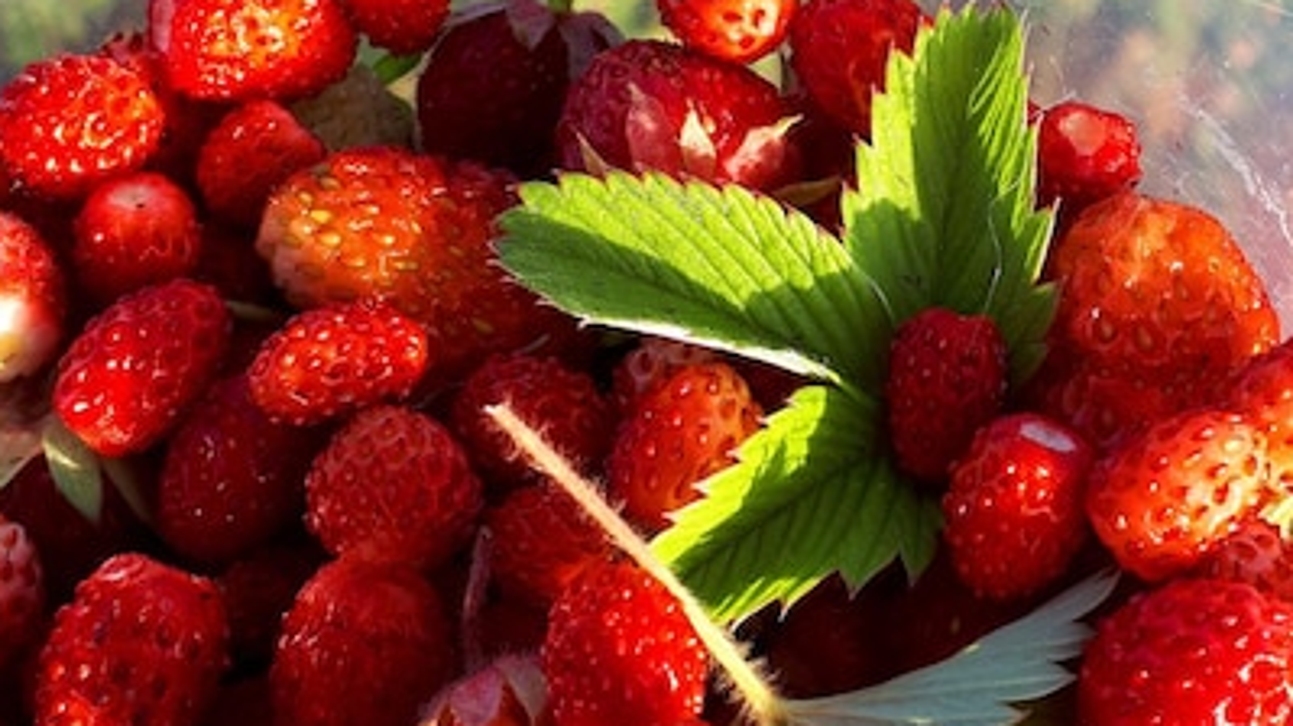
Which is farther out, the wild strawberry @ (403,247) or the strawberry stem @ (649,562)?
the wild strawberry
What's the depth to the green strawberry leaf @ (698,270)? (in m)
0.204 m
How much distance lies between the wild strawberry @ (403,247) and the green strawberry leaf @ (698,270), point to point? (in m)
0.023 m
Estimate the physical length of the green strawberry leaf @ (698,270) from the picture. (in m)
0.026 m
